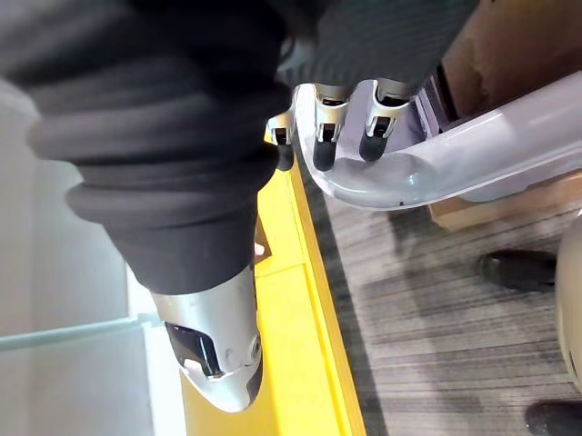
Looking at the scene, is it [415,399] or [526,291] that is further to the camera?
[415,399]

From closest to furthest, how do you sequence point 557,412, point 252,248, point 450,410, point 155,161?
point 155,161
point 252,248
point 557,412
point 450,410

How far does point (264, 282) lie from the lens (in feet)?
1.801

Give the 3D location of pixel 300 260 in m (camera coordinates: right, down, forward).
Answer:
(0.027, 0.060, 0.517)

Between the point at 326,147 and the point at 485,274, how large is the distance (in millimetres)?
523

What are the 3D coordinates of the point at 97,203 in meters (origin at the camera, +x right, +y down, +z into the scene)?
(-0.034, -0.004, 0.049)

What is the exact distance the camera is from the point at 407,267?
0.605m

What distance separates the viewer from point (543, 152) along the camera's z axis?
12.2 centimetres

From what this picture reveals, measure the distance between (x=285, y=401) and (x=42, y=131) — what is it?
0.558 meters

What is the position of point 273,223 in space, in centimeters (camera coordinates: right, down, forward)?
(-2.5, -0.9, 55.8)

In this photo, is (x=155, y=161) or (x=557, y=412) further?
(x=557, y=412)

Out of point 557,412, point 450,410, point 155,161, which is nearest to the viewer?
point 155,161

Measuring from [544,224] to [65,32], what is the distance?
2.139 feet

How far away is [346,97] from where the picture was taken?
116 mm

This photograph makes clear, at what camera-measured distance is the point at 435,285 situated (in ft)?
1.877

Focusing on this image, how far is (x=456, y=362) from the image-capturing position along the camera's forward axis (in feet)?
1.765

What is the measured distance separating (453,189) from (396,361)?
0.576 meters

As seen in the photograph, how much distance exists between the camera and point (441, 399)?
1.794ft

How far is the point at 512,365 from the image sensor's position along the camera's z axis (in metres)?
0.489

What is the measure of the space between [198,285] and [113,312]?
1039 millimetres

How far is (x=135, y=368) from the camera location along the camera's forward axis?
0.912m

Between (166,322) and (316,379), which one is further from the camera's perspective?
(316,379)

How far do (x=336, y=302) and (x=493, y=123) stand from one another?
614 mm
